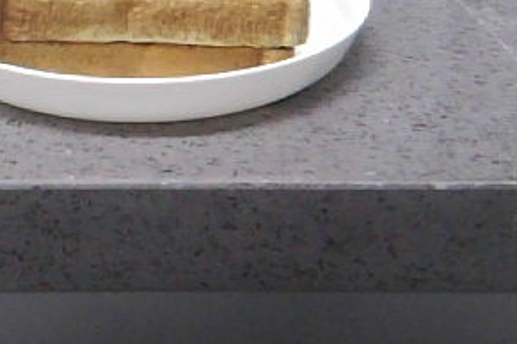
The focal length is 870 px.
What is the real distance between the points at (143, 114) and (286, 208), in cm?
5.4
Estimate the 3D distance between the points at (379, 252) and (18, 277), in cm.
11.1
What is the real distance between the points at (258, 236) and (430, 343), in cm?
9.2
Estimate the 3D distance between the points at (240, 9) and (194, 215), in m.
0.071
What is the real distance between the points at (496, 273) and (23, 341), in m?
0.158
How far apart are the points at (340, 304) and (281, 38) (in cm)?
9.5
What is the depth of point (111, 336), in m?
0.306
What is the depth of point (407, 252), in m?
0.268
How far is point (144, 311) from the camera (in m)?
0.302
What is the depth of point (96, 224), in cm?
26.4
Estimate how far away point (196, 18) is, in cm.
29.1
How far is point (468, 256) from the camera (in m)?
0.269
